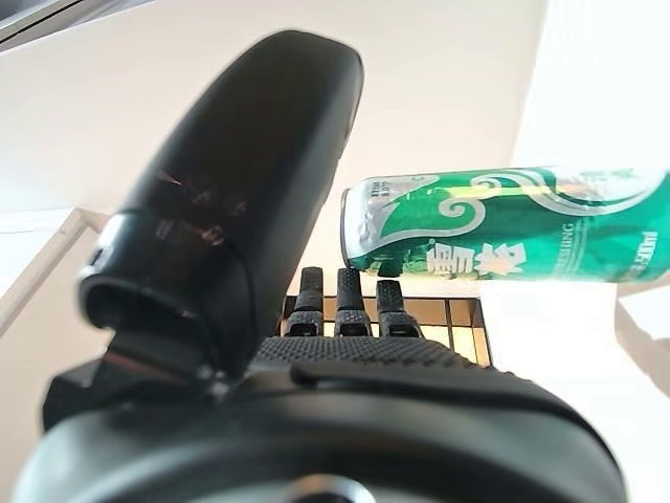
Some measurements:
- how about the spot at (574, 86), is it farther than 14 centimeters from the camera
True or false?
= true
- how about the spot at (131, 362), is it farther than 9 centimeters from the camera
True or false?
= false
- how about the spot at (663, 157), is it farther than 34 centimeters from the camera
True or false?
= false
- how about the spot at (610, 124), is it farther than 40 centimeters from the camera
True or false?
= false
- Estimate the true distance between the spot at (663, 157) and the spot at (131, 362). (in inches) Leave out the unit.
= 9.0
